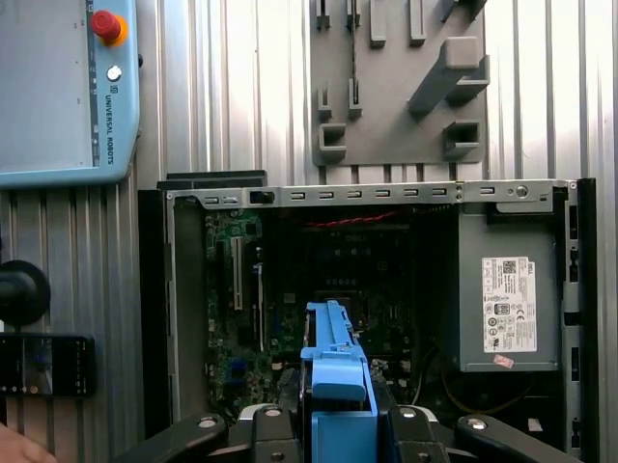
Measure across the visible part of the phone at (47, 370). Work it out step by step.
Physical size ≈ 7.8 cm
Endpoints: (47, 395), (48, 334)
Size in pixels = √((48 - 47)² + (395 - 334)²) = 61 px
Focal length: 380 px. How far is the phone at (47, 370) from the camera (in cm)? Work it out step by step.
Distance from the camera = focal length · physical size / size in pixels = 380 · 7.8 / 61 = 48.6 cm
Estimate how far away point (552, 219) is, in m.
0.302
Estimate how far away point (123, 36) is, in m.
0.433
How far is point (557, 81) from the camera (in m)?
0.457
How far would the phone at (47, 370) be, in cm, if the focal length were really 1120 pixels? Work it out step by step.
Distance from the camera = focal length · physical size / size in pixels = 1120 · 7.8 / 61 = 143.2 cm
